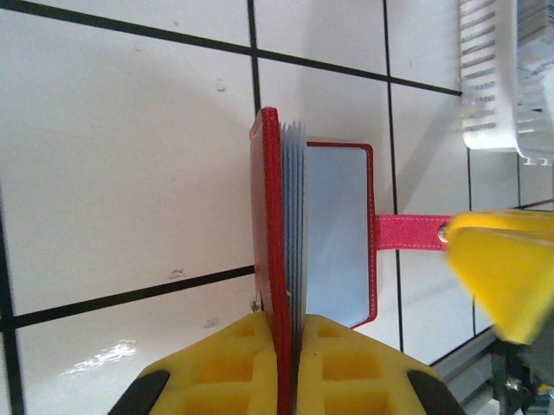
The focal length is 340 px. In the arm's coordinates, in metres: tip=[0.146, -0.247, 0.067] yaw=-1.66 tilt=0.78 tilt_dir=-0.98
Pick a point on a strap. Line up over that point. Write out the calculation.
Strap: pixel (407, 232)
Spot straight below the gripper: (191, 291)
Offset right in the image ≈ 0.118 m
Offset up in the image ≈ 0.021 m
Image right, in the arm's axes = (cos(yaw), sin(yaw)) = (cos(-1.66), sin(-1.66)) = (-0.089, -0.996)
Image up, in the arm's axes = (-sin(yaw), cos(yaw)) = (0.996, -0.089)
Move = offset right × image right + offset up × image up = 0.118 × (-0.089, -0.996) + 0.021 × (0.996, -0.089) = (0.010, -0.119) m
Target = tip + move = (0.146, -0.247) + (0.010, -0.119) = (0.156, -0.366) m
Length of the move = √(0.010² + (-0.119)²) = 0.119 m
Lined up before the move (within 0.02 m)? 0.119 ≥ 0.02, so no
